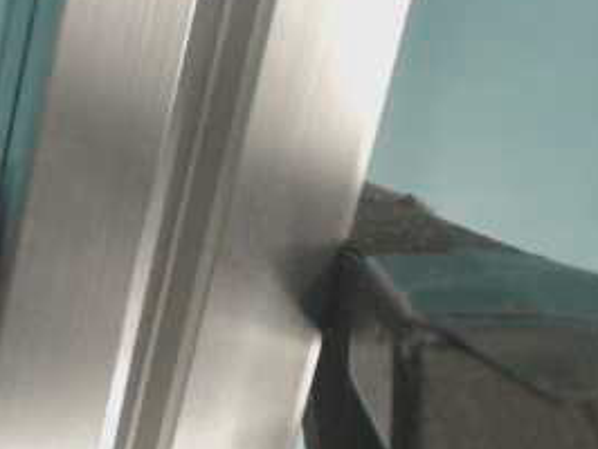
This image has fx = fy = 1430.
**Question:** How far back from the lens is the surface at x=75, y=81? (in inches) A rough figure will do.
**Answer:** 4in

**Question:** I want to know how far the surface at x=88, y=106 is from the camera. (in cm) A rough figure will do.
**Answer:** 11cm

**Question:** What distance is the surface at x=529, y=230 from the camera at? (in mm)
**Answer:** 502mm

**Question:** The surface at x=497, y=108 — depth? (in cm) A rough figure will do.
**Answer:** 49cm

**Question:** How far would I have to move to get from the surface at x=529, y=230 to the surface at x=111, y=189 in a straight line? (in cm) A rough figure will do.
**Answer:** 40cm

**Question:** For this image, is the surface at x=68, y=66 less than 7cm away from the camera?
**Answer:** no

